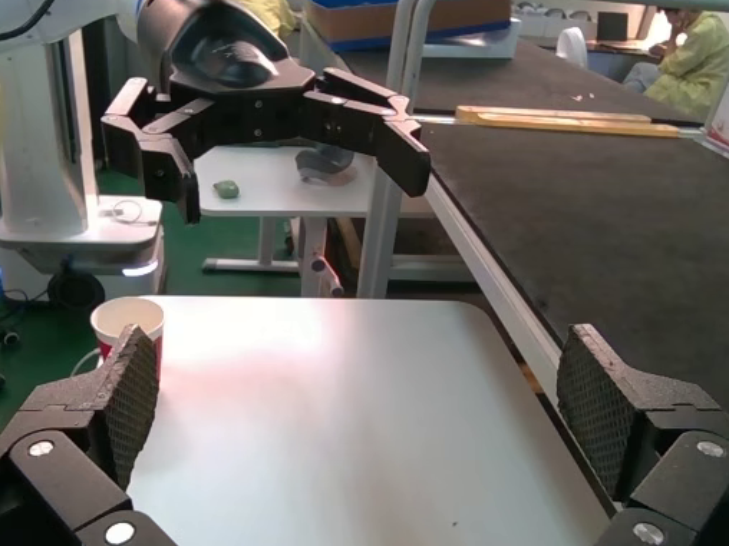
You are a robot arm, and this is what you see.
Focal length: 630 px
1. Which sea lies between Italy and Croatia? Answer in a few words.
The Adriatic Sea
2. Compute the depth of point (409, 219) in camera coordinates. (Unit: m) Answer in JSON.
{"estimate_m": 1.29}
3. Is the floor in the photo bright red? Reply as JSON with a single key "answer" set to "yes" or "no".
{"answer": "no"}
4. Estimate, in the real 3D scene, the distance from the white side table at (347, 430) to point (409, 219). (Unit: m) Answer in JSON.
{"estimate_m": 0.66}
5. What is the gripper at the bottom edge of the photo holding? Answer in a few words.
Nothing
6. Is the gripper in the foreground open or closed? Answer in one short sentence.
The gripper is open.
